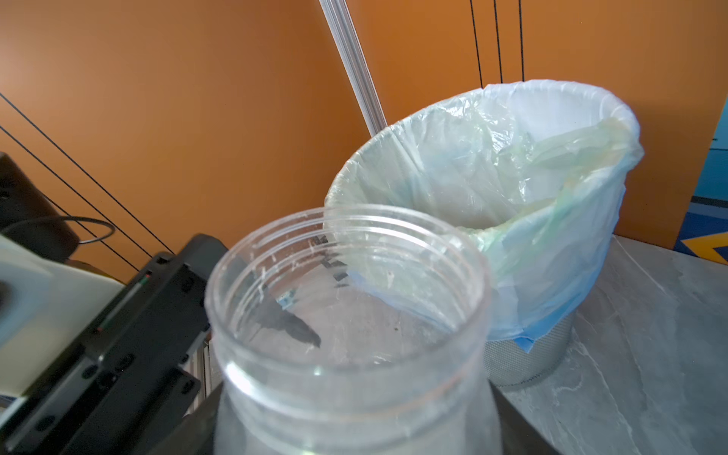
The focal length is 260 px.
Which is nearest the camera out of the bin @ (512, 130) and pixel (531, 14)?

the bin @ (512, 130)

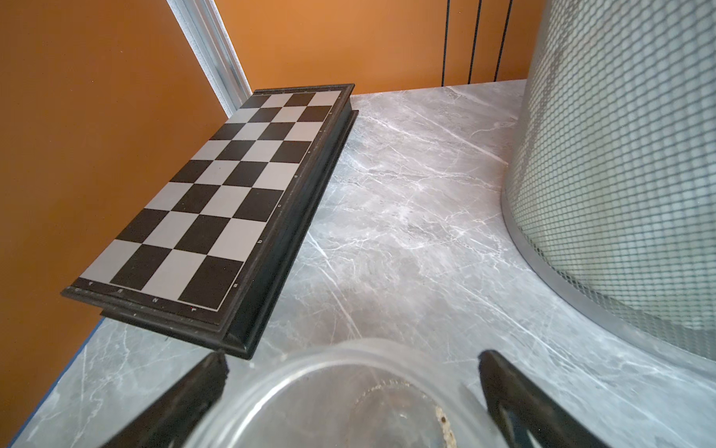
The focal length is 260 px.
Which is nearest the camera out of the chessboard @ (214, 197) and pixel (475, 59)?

the chessboard @ (214, 197)

